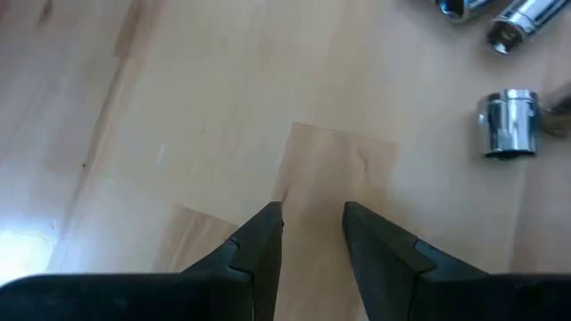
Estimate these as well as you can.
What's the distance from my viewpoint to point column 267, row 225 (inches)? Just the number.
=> 3.3
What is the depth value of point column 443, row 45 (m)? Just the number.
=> 0.116
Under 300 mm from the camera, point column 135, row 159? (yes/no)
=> Yes.
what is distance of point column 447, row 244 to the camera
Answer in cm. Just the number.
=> 10.3
